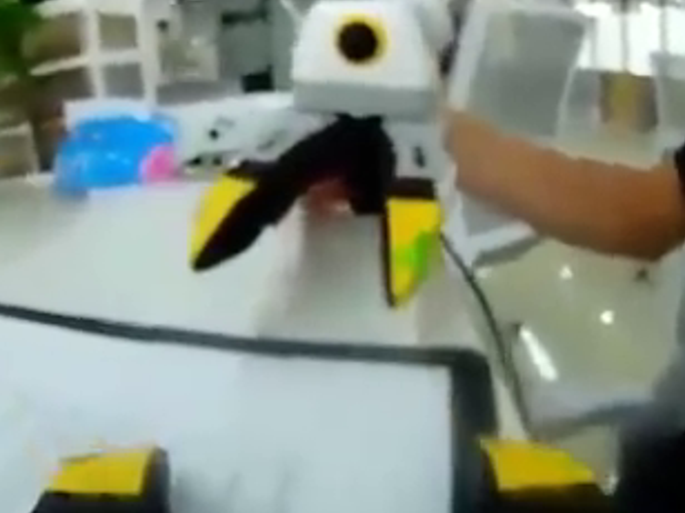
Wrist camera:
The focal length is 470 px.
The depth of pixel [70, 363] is 18.0 cm.
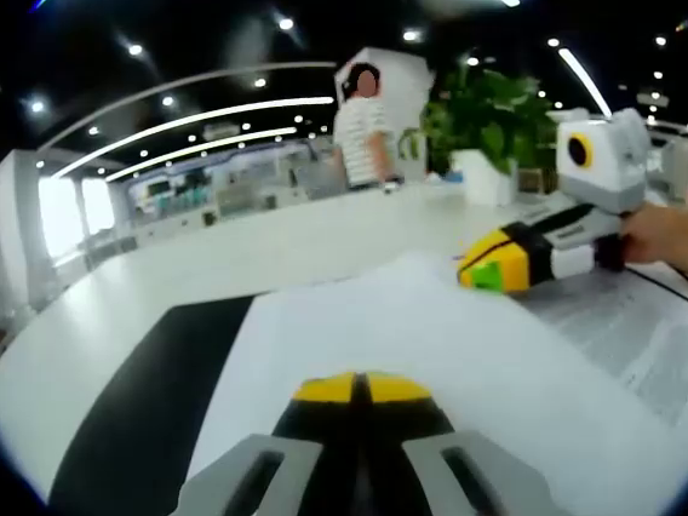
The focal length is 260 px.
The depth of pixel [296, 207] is 90.3 cm.
